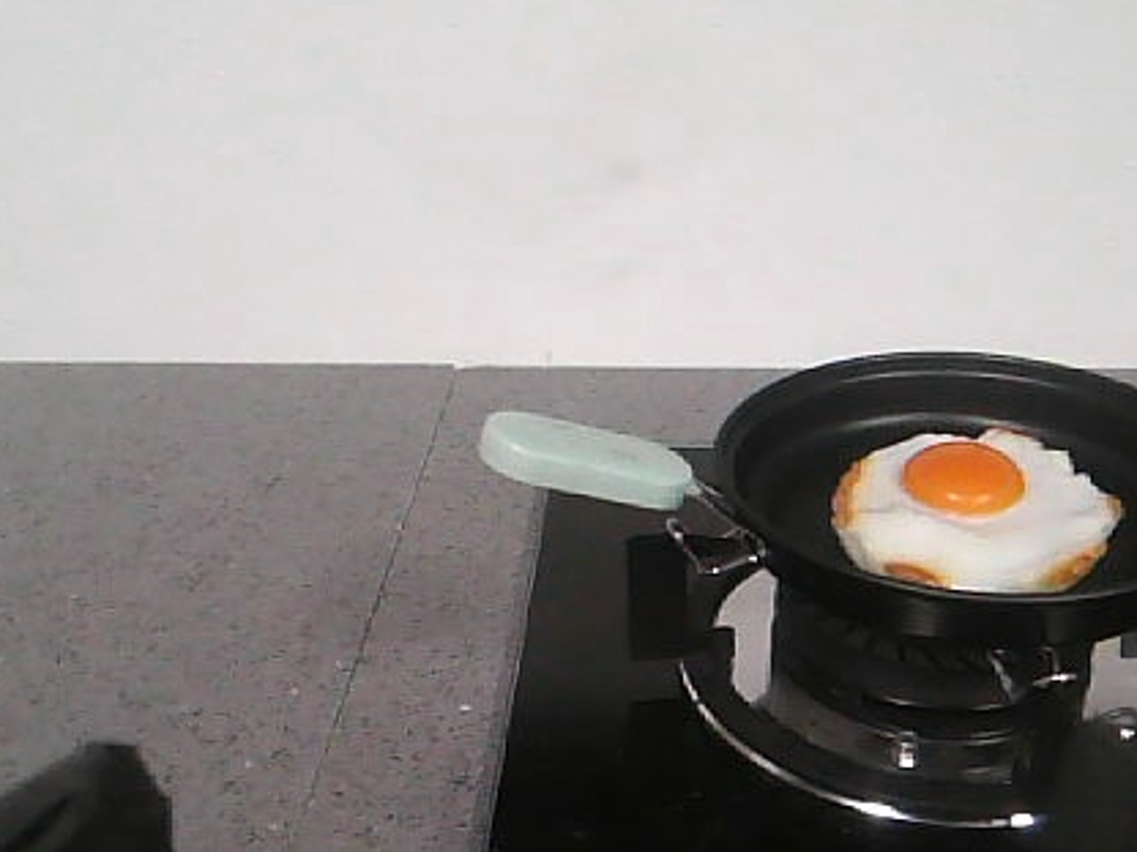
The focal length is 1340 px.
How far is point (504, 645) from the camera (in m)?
0.501
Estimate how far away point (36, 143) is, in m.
0.655
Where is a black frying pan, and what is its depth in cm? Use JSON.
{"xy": [788, 441], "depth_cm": 48.5}
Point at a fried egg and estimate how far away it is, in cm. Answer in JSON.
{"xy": [996, 514], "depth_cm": 43.1}
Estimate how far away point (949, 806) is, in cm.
40.6
